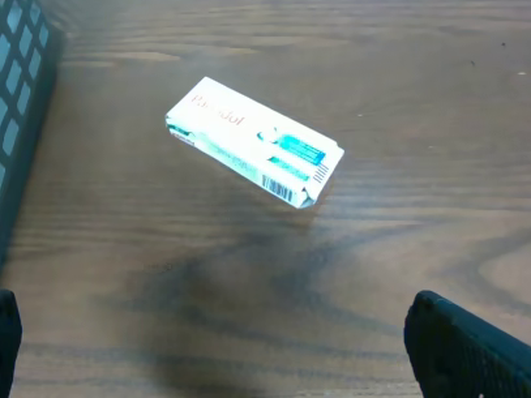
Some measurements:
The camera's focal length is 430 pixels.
> From this vantage point, how far off is the white carton, in cm?
about 30.1 centimetres
> 2 centimetres wide hole, the white carton pass or not
Yes or no?
no
> How far does the white carton extend at its longest, in cm?
about 12.9 centimetres
